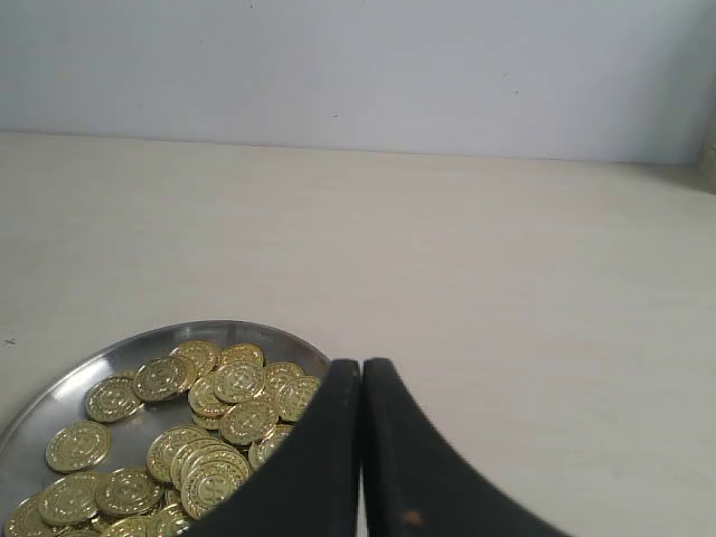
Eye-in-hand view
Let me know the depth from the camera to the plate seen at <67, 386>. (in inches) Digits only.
13.7
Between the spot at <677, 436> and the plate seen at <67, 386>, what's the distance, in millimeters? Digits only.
375
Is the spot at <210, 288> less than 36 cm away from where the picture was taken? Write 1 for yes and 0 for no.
0
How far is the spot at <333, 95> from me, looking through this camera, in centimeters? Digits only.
65.2
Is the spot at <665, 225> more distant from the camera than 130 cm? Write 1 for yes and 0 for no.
0
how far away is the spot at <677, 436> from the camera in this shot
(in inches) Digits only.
13.2
